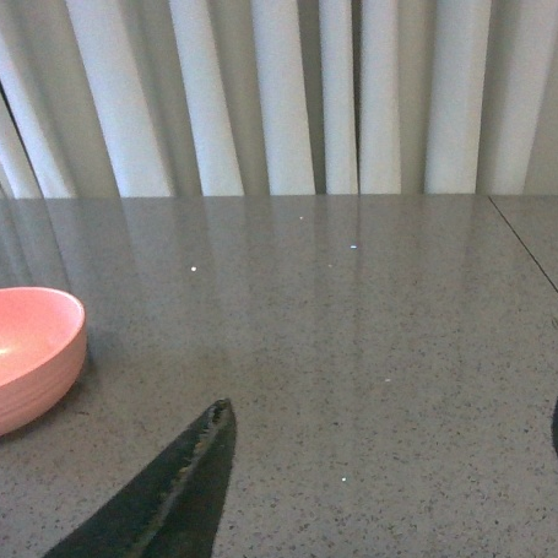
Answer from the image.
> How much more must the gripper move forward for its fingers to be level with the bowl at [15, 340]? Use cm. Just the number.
23.3
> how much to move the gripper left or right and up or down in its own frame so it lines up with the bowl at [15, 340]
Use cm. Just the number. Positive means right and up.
(-26.0, -14.6)
